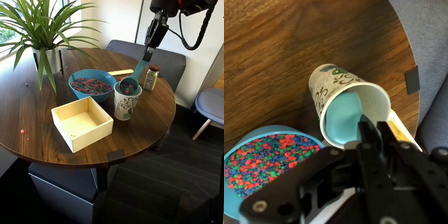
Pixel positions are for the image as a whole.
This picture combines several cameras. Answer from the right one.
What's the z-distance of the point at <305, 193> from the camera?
Looking through the camera, the point at <305, 193> is about 9.6 cm away.
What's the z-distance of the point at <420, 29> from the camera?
Looking through the camera, the point at <420, 29> is about 109.8 cm away.
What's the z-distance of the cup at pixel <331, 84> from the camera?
Looking through the camera, the cup at pixel <331, 84> is about 25.8 cm away.
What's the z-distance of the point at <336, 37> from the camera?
Looking through the camera, the point at <336, 37> is about 32.8 cm away.
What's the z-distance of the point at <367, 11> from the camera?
Looking through the camera, the point at <367, 11> is about 32.6 cm away.
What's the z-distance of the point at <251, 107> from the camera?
Looking through the camera, the point at <251, 107> is about 33.2 cm away.
